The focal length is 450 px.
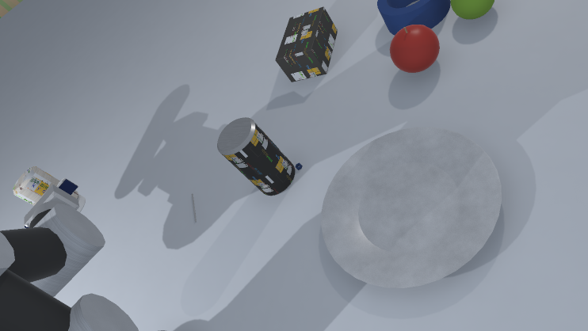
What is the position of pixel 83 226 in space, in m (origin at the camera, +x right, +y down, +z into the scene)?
(-0.309, 0.090, 0.659)

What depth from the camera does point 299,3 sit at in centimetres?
100.1

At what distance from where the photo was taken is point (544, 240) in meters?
0.473

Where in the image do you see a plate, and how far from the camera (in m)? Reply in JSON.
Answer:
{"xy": [411, 207], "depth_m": 0.567}

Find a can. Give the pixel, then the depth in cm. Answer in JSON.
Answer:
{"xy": [256, 156], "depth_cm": 63.6}

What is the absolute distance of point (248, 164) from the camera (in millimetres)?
640

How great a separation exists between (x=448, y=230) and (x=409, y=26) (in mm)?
313

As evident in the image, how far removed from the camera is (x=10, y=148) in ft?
4.667

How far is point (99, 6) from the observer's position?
1.827m

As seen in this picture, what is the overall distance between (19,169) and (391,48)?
3.723 ft

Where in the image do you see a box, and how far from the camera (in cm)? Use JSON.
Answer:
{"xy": [307, 45], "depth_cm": 78.2}

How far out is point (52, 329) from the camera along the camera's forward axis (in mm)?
471

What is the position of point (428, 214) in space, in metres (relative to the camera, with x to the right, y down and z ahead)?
(0.162, 0.059, 0.551)

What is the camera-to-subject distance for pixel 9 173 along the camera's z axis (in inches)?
51.70

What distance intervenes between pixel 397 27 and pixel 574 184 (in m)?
0.380

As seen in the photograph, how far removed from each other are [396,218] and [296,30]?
16.69 inches

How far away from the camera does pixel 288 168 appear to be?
2.263 ft
